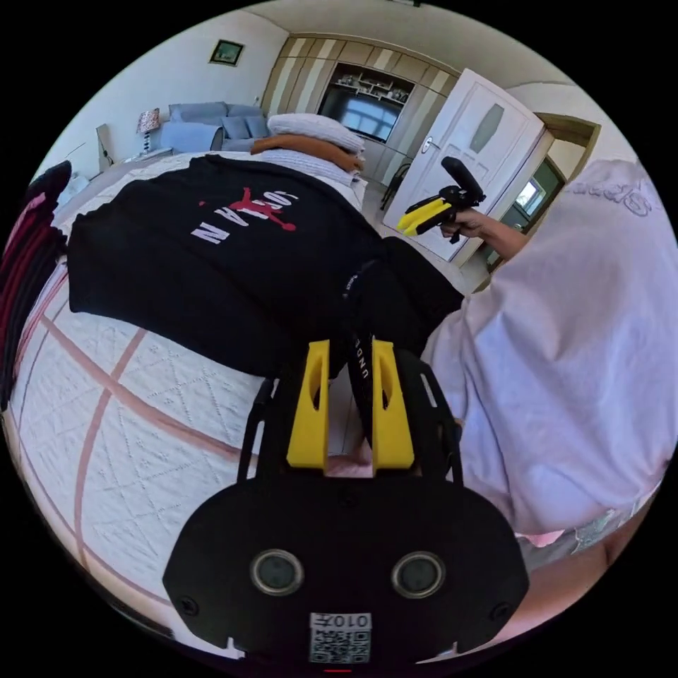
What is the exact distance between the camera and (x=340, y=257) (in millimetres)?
332

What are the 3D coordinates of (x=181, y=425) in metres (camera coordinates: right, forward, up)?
(-0.114, 0.107, -0.057)

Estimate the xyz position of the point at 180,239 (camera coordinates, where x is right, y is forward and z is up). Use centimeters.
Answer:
(-20.0, 17.5, 13.2)

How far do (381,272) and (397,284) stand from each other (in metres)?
0.038

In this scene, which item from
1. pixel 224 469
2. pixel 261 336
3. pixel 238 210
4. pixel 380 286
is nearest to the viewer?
pixel 224 469

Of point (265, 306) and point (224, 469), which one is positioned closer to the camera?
point (224, 469)

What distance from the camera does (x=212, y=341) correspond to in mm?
143

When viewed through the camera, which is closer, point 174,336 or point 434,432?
point 434,432

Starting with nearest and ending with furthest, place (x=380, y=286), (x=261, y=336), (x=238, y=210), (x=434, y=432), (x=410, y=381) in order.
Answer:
(x=434, y=432) < (x=410, y=381) < (x=261, y=336) < (x=238, y=210) < (x=380, y=286)

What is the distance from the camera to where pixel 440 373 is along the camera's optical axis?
213mm

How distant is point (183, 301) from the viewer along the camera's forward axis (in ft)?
0.465

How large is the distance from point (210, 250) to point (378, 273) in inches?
10.85

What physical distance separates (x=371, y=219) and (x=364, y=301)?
1.960m

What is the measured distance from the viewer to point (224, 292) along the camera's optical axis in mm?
163

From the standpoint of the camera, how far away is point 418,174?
1.318m

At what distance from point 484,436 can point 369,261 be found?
33.9 cm

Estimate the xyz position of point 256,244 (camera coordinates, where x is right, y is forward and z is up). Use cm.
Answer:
(-10.9, 22.0, 12.9)

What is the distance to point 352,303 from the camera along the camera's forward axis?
0.340 meters

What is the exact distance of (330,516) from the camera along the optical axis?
0.041 meters

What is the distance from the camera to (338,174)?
0.450 m

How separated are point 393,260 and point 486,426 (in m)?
0.354

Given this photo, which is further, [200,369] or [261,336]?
[261,336]

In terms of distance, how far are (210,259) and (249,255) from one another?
4.8 cm
